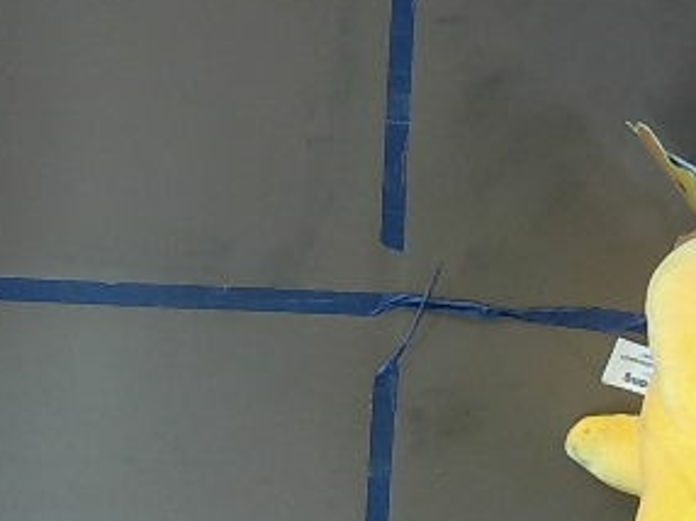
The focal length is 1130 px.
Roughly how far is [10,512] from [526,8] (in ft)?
0.986

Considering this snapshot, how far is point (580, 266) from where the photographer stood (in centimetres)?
47.3

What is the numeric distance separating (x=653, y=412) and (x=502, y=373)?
0.360 feet

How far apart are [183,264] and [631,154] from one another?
19.0 cm

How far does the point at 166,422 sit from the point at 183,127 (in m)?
0.123

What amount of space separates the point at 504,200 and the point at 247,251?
109 mm

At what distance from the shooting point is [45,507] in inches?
18.64

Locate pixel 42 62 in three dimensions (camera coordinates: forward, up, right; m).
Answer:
(0.460, 0.081, -0.125)

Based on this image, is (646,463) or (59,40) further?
(59,40)

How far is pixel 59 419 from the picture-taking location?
18.55 inches

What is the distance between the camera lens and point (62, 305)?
468 millimetres

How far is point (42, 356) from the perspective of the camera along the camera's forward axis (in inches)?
18.46

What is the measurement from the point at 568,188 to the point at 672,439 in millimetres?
147

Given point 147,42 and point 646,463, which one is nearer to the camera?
point 646,463

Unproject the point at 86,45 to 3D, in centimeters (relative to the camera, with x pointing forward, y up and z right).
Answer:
(46.1, 8.8, -10.7)

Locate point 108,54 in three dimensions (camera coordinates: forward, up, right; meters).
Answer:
(0.461, 0.084, -0.098)

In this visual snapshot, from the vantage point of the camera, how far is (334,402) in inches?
18.66

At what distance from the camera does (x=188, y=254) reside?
1.535 feet

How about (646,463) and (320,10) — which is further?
(320,10)

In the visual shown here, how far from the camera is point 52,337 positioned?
468mm

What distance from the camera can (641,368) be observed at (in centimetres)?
47.3
